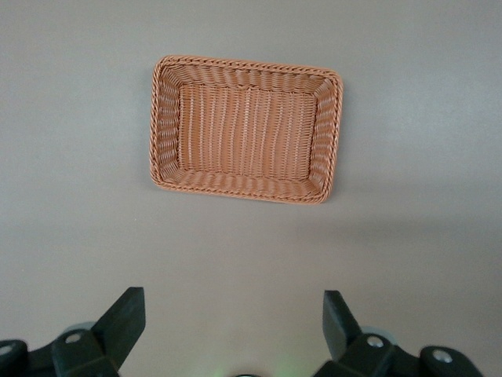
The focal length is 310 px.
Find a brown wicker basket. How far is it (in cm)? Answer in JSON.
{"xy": [247, 64], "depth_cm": 54.1}
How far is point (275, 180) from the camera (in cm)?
62.3
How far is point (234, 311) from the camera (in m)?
0.675
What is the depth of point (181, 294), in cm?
67.5
